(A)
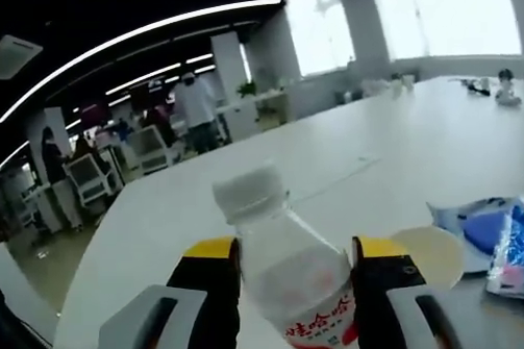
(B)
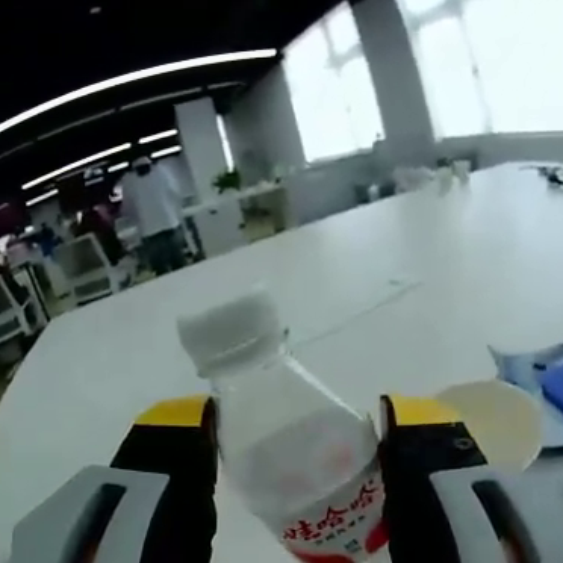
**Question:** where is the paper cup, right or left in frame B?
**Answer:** right

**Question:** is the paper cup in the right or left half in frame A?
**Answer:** right

